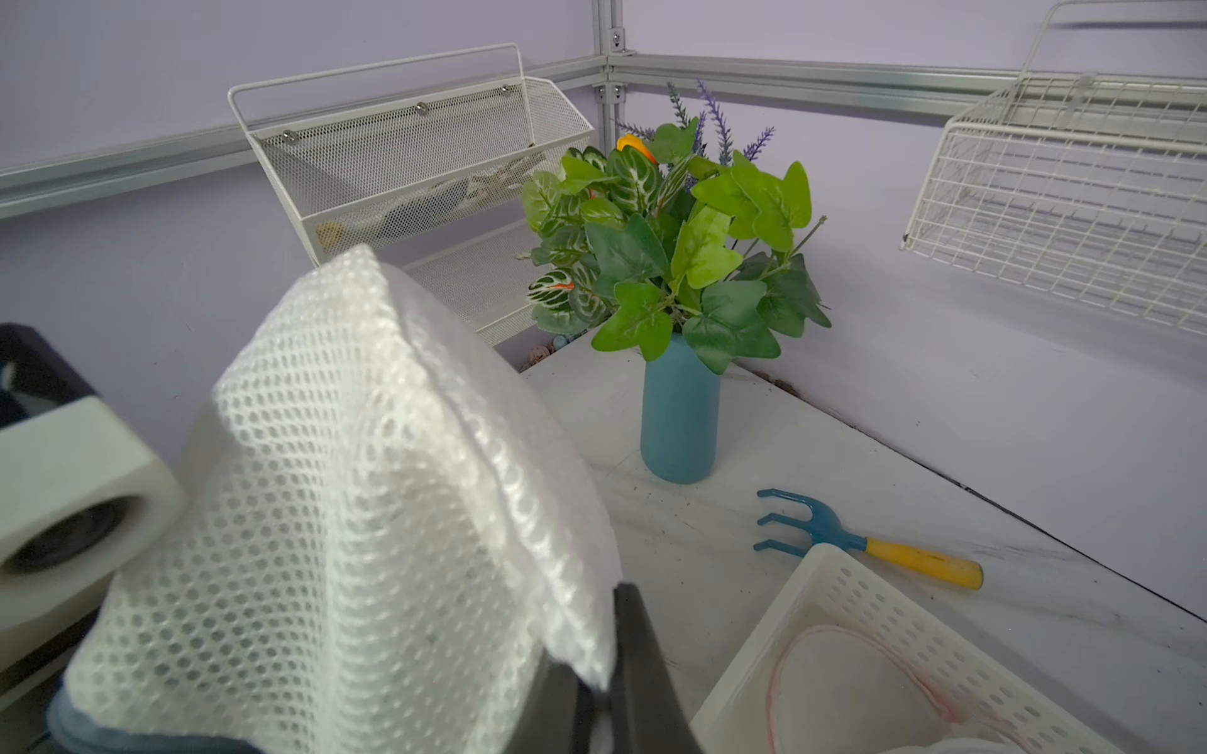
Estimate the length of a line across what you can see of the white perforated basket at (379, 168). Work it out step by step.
True size ≈ 19.0 cm
Edges: (395, 60), (440, 224)
Size in the image = √((440 − 395)² + (224 − 60)²) = 170 px
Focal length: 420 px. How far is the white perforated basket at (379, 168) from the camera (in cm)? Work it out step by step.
Depth = focal length × true size ÷ size in the image = 420 × 19.0 ÷ 170 = 46.9 cm
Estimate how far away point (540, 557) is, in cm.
7.1
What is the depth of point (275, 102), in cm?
41.7
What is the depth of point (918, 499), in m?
0.50
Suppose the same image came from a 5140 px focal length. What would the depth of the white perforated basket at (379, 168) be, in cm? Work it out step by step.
Depth = focal length × true size ÷ size in the image = 5140 × 19.0 ÷ 170 = 574.5 cm
